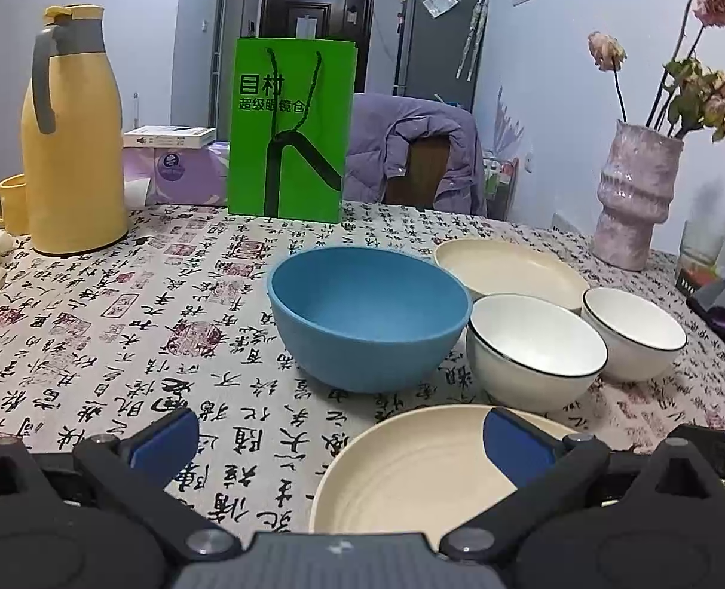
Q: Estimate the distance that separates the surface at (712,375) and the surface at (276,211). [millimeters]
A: About 631 millimeters.
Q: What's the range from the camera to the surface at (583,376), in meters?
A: About 0.270 meters.
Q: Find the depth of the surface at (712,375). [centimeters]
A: About 39.2 centimeters.
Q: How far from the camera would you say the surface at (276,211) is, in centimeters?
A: About 65.1 centimeters.
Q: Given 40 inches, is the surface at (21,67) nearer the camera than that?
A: No.
